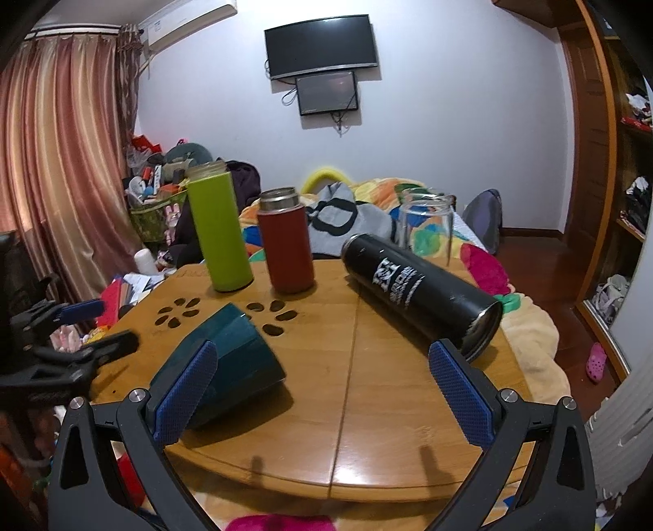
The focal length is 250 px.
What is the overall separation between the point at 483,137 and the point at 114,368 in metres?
2.13

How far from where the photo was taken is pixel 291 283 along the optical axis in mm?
315

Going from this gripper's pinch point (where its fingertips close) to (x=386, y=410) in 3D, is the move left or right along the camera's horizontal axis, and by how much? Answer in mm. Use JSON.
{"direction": "right", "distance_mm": 47}

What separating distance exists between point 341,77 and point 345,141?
0.47 meters

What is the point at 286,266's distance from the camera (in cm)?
30.5

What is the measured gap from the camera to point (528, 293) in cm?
111.9

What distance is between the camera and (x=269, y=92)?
1.45m

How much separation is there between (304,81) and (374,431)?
5.986ft

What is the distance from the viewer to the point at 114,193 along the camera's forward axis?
1390mm

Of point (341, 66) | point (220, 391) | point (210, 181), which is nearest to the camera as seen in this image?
point (220, 391)

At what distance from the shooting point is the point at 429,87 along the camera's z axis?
49.71 inches

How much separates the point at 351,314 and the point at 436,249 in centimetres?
12.5

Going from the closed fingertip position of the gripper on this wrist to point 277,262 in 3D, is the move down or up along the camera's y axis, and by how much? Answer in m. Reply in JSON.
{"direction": "up", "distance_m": 0.047}

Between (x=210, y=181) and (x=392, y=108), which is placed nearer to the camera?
(x=210, y=181)

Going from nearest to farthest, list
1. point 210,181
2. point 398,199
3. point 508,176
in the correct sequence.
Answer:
point 210,181
point 398,199
point 508,176

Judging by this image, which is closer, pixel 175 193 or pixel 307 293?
pixel 307 293

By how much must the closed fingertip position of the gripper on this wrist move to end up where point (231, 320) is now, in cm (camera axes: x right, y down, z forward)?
(-6.1, -0.3, 3.1)

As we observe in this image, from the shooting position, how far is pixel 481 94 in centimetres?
118.5

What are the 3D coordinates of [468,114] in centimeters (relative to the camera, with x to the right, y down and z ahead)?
(104.0, -110.4, 129.9)

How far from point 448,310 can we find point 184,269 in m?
0.46

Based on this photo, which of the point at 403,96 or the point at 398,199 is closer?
the point at 398,199

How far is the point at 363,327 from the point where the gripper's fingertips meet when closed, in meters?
0.13

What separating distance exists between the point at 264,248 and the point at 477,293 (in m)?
0.24

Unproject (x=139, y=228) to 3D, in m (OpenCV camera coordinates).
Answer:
(-1.462, -0.341, 1.633)

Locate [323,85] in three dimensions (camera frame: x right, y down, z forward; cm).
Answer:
(2.0, -121.8, 133.7)

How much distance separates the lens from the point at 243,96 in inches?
58.15

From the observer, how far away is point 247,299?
32.4 centimetres
